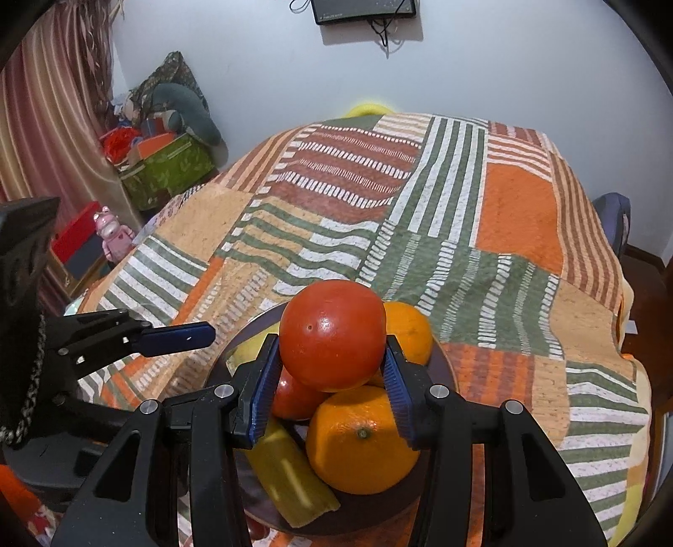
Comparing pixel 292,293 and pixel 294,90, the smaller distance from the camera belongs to pixel 292,293.
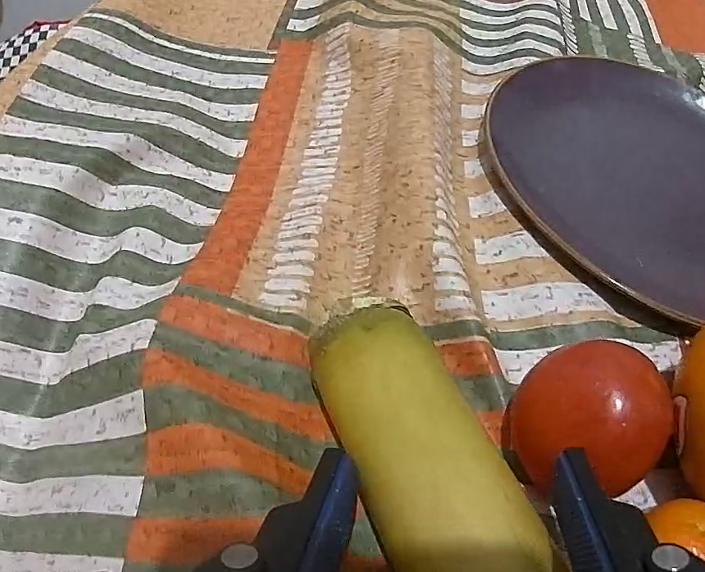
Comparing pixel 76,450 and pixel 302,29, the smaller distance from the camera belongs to pixel 76,450.
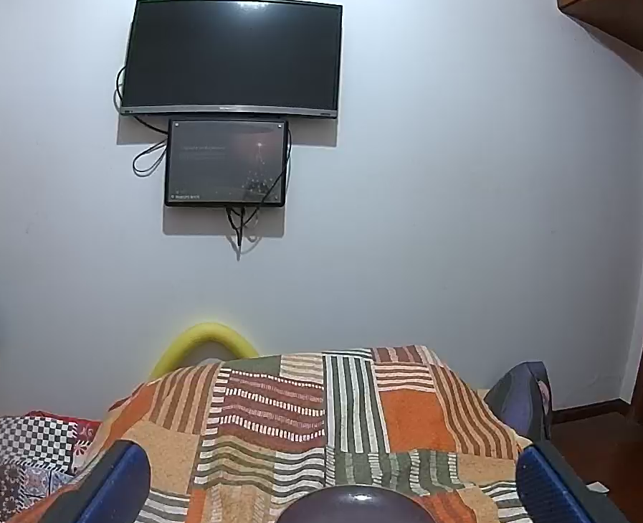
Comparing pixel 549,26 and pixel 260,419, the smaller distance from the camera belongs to pixel 260,419.
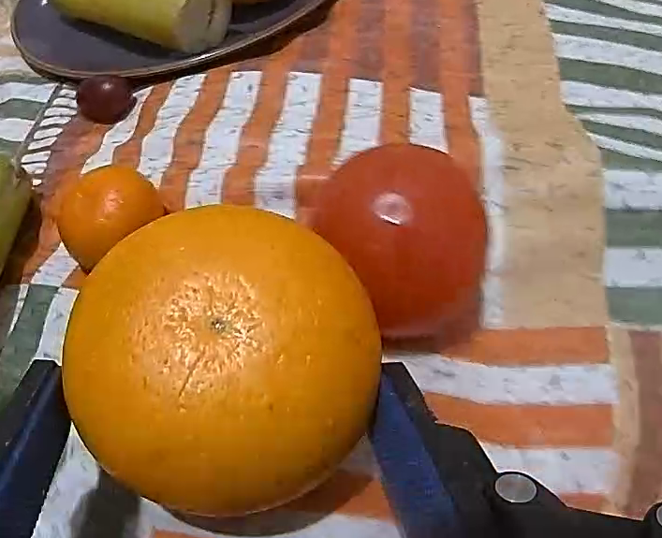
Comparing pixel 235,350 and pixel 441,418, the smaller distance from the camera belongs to pixel 235,350.
